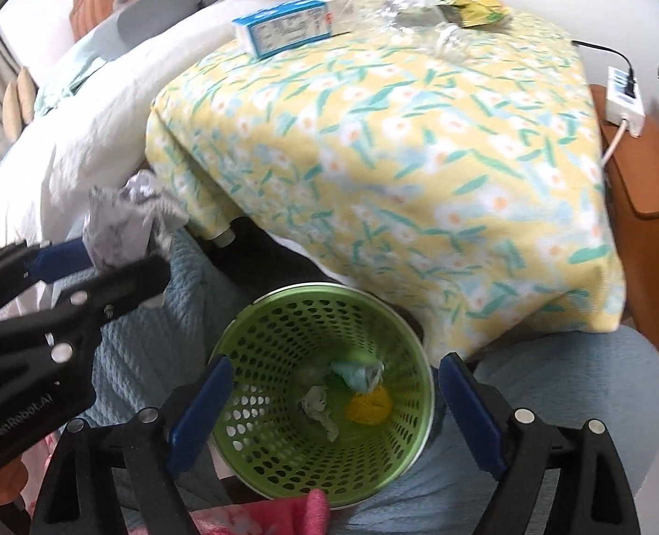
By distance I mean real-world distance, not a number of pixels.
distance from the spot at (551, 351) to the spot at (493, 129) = 0.14 metres
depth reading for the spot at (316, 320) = 0.41 metres
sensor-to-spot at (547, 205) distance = 0.10 metres
